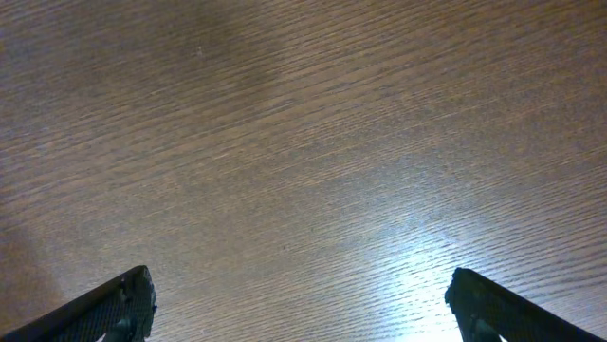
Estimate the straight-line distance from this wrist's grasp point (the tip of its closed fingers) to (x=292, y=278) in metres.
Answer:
0.11

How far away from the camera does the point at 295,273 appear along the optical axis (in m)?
0.20

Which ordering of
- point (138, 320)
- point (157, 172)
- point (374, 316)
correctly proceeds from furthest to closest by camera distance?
1. point (374, 316)
2. point (157, 172)
3. point (138, 320)

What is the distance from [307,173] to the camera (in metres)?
0.19

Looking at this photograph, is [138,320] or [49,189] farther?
[49,189]

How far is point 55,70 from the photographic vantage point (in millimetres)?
171

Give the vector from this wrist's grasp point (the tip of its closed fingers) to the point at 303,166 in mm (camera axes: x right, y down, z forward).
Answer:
(2, -37, 91)

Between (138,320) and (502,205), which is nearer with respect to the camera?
(138,320)

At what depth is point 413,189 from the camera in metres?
0.19

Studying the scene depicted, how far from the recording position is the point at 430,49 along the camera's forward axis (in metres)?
0.17

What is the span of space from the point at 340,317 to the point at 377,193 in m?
0.09

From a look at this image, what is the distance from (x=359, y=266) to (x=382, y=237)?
0.081 feet

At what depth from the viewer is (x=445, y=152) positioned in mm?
187

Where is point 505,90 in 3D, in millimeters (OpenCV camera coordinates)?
(121, -47, 180)

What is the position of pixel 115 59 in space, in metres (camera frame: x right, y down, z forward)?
(-0.104, -0.062, 0.171)

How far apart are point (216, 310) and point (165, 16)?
0.18 m

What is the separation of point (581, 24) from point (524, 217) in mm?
116

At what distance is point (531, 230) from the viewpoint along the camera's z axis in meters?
0.20

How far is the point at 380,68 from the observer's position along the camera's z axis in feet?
0.58

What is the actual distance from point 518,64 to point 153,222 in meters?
0.24

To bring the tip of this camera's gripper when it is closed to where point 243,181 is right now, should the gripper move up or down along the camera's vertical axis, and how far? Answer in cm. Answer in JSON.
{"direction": "up", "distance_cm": 2.8}

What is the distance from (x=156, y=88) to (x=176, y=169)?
0.156 feet

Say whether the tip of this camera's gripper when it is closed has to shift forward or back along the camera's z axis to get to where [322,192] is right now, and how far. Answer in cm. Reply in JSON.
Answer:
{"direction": "forward", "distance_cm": 9.5}

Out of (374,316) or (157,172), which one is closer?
(157,172)

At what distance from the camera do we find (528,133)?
0.18m

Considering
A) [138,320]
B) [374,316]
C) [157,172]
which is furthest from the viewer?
[374,316]

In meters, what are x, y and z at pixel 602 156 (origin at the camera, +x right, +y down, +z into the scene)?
(0.188, -0.008, 0.190)
